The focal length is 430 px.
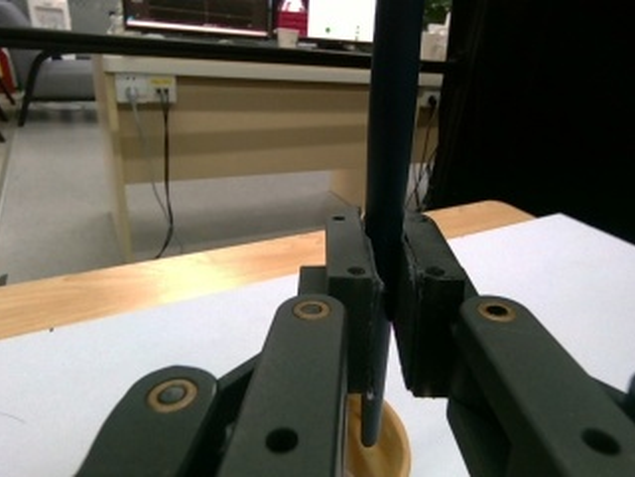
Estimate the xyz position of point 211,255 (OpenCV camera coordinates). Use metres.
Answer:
(-0.105, 0.017, 0.431)

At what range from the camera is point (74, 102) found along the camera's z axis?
3736mm

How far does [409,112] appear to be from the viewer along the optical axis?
0.083 metres

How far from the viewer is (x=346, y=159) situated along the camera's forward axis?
1.833 meters

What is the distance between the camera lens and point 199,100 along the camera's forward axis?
4.686 feet

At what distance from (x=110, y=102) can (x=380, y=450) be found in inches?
55.54

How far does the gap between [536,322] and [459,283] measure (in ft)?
0.050

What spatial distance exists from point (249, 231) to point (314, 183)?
0.744 m

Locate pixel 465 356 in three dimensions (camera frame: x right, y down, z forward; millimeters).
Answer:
(25, 20, 72)

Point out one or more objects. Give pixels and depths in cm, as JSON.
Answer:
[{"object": "dark brush", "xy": [393, 150], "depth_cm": 8.6}]

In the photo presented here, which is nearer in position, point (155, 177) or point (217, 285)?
point (217, 285)

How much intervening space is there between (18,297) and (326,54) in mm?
1044

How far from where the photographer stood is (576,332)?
342mm

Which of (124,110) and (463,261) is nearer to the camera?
(463,261)

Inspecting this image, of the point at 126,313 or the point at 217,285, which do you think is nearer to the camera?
the point at 126,313

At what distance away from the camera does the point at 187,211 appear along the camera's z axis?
208.5 cm

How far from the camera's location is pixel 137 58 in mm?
1282

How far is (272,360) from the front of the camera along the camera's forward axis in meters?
0.062
